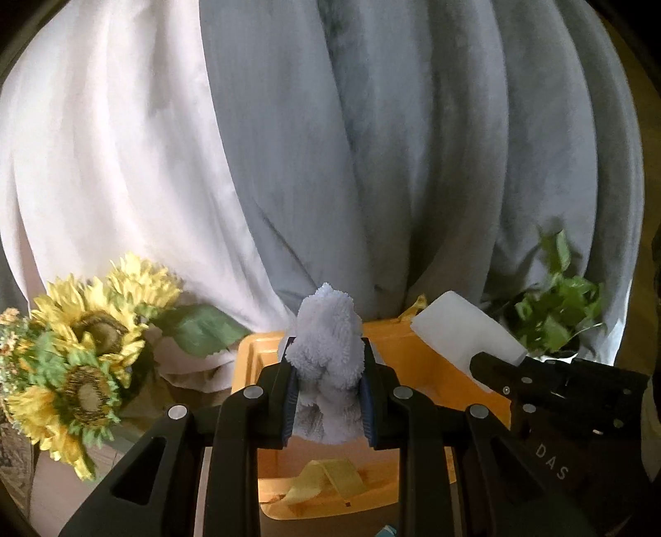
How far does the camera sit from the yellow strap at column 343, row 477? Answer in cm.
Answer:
13.0 cm from the camera.
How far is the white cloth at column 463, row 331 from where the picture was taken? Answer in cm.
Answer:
Depth: 14.4 cm.
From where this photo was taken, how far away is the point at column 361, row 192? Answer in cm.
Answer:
I'd say 25.6 cm.
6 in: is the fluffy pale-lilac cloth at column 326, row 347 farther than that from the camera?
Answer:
nope
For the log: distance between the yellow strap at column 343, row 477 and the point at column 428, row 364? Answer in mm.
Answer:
About 212 mm apart.
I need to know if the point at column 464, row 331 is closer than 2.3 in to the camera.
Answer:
nope
